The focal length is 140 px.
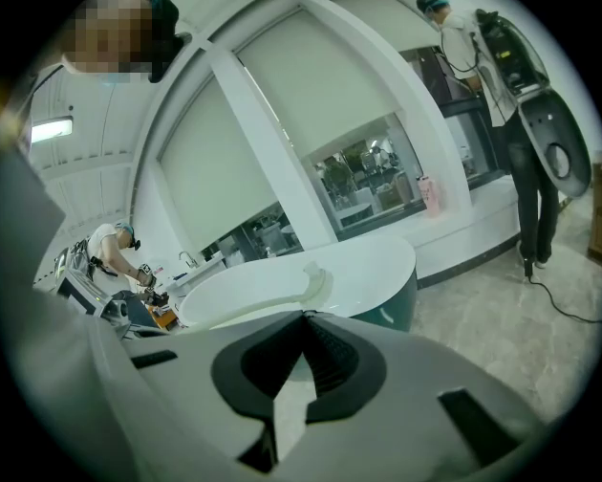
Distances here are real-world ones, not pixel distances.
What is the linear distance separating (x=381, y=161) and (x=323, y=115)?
1.770ft

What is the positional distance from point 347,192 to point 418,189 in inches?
22.39

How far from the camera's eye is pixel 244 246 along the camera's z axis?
4.964 feet

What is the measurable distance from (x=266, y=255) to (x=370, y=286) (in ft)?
4.02

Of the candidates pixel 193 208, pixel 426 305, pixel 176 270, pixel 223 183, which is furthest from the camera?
pixel 176 270

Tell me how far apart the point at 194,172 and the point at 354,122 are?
155.7 cm

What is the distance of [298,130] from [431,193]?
92.7 cm

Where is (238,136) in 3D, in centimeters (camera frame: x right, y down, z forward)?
(-50.6, -84.5, 97.1)

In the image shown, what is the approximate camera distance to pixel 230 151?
104.0 centimetres

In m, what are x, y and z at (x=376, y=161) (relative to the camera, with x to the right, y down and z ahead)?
(0.575, -0.607, 0.944)

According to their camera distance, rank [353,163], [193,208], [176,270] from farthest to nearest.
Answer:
[176,270] → [193,208] → [353,163]

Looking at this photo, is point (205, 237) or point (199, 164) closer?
point (199, 164)

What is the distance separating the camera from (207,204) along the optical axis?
1.32 m

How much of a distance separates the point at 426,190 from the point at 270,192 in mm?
1035

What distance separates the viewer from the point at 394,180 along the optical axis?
953 millimetres

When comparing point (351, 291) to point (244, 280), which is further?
point (244, 280)

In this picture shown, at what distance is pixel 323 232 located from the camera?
902mm

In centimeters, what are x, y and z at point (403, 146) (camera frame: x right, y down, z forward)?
(76.1, -70.2, 83.0)

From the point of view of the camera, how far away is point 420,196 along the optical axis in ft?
3.01

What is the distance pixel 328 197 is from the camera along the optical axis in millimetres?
1141

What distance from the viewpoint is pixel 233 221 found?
50.43 inches

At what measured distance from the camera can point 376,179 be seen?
998 millimetres

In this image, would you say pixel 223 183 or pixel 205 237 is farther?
pixel 205 237
